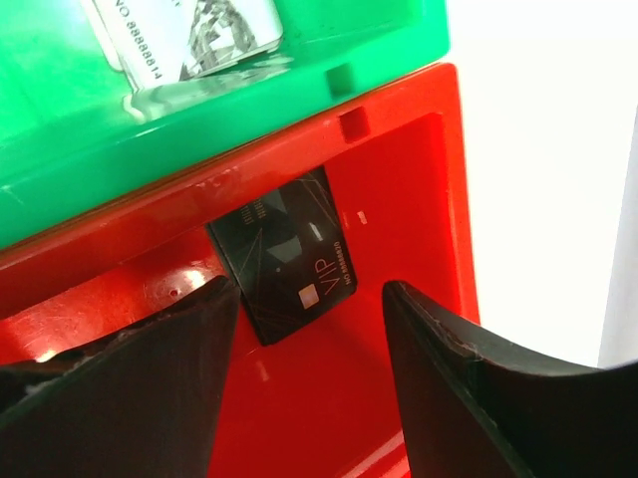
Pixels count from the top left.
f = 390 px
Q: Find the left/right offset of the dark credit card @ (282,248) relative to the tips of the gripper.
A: Maybe 0.5 inches to the left.
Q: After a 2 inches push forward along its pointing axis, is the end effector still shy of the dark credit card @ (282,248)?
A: No
